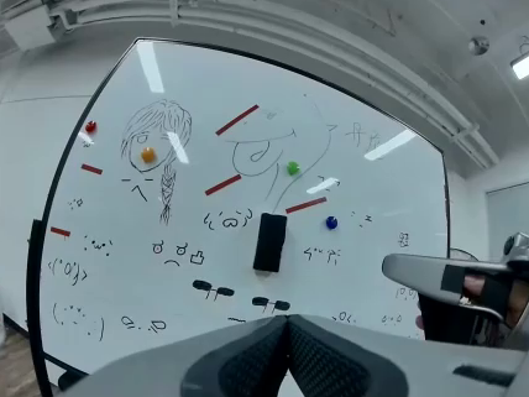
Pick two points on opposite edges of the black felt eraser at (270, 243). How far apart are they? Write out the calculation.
True size ≈ 10.9 cm
Edges: (266, 271), (275, 215)
Apparent size = √((275 − 266)² + (271 − 215)²) = 57 px
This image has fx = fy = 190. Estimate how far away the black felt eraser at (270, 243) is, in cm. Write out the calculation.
Depth = focal length × true size ÷ apparent size = 190 × 10.9 ÷ 57 = 36.3 cm
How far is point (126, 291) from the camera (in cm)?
28.7
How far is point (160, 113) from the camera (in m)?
0.339
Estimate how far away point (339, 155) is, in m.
0.458
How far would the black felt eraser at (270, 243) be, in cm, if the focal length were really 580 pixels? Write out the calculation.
Depth = focal length × true size ÷ apparent size = 580 × 10.9 ÷ 57 = 110.9 cm
